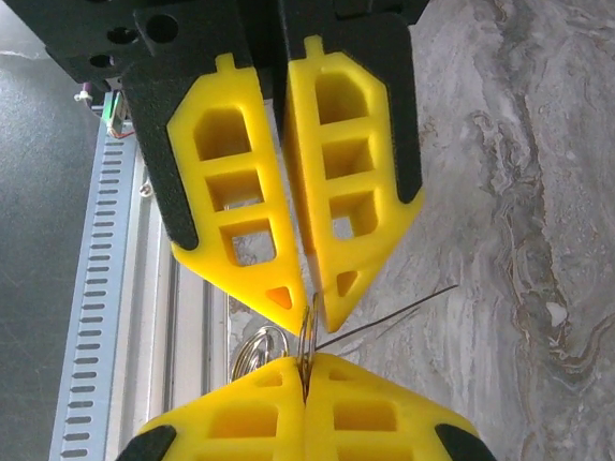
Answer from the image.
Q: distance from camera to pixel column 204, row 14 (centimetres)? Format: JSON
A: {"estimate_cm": 8.3}
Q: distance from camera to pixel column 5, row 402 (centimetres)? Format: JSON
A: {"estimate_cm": 31.8}
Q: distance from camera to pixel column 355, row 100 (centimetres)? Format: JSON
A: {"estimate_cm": 8.8}
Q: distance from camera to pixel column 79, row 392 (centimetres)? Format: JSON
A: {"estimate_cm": 32.4}
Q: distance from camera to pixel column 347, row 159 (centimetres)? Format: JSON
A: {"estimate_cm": 9.4}
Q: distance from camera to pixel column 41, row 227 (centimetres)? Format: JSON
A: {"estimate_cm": 37.3}
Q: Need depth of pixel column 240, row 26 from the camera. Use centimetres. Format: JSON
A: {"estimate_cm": 8.3}
